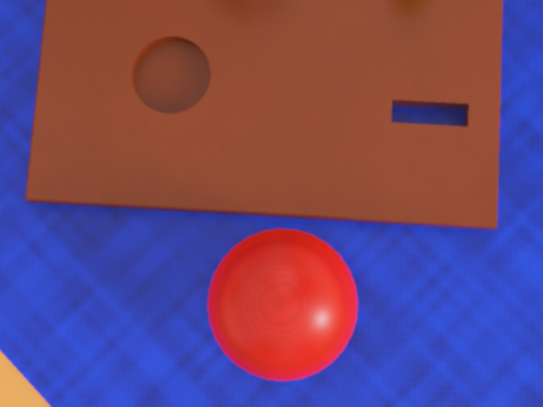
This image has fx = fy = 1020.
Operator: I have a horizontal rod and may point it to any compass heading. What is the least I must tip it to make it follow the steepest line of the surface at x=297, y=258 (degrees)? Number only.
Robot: 37
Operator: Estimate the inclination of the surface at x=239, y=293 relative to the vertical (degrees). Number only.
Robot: 56
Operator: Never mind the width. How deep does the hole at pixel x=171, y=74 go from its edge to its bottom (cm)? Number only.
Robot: 0.5
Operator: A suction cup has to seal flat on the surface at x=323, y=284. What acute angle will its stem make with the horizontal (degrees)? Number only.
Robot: 54
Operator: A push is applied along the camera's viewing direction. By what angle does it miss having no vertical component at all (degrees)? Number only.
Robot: 84
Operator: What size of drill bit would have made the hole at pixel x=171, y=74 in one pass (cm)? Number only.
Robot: 2.3
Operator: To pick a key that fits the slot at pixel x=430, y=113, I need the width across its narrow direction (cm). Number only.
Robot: 0.7
